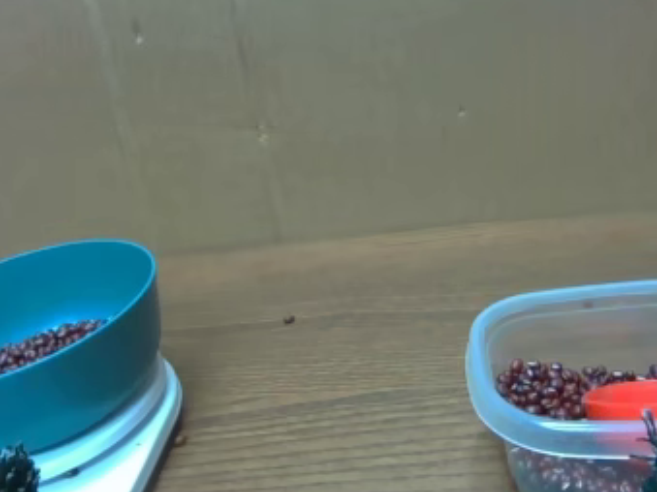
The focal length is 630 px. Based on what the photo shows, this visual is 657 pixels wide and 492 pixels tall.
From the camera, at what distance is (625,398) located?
29.2 centimetres

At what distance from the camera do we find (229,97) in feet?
1.981

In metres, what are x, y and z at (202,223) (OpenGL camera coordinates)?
(-0.131, 0.023, -0.662)

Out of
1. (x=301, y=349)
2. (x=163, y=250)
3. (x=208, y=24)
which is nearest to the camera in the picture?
(x=301, y=349)

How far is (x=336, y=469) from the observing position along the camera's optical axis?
1.146ft

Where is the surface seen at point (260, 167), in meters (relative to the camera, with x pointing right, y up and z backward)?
(-0.067, 0.078, -0.628)

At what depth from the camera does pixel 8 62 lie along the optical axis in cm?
61.9

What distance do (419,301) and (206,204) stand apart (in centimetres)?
26.5

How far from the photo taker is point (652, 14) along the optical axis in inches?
20.65

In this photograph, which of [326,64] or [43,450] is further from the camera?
[326,64]

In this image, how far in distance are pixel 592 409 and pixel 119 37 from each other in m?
0.519

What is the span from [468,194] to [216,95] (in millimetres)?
260

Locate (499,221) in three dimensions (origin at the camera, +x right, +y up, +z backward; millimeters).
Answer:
(167, 24, -613)

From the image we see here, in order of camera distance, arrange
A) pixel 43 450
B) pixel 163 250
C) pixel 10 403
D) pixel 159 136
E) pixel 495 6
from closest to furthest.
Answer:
pixel 10 403
pixel 43 450
pixel 495 6
pixel 159 136
pixel 163 250

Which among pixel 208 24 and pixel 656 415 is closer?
pixel 656 415

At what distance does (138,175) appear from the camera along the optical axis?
2.130 feet

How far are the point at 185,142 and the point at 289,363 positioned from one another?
28.1 cm

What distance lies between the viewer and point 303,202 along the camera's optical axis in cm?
63.7

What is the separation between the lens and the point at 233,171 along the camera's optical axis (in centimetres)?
63.3

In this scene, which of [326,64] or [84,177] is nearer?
[326,64]

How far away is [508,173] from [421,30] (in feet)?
0.513

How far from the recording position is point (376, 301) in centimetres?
51.1

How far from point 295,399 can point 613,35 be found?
0.408 metres
